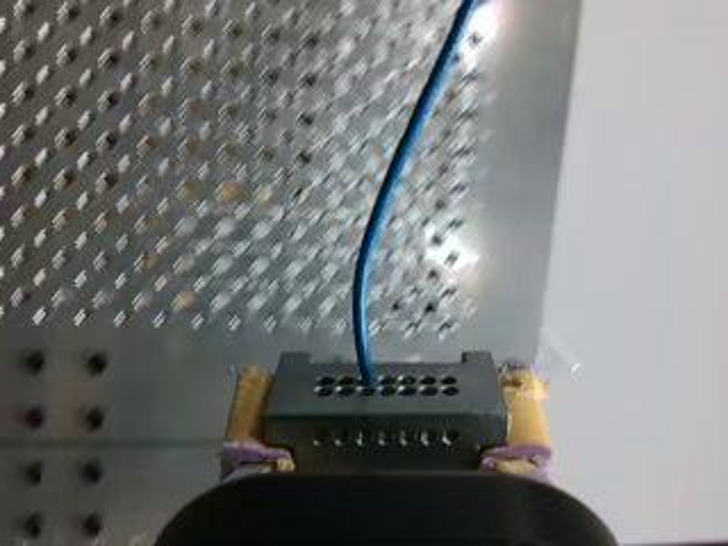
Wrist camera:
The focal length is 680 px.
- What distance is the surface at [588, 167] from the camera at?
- Around 40.7 centimeters
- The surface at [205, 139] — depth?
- Around 36.6 centimeters
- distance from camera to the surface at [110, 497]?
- Around 38.1 centimeters
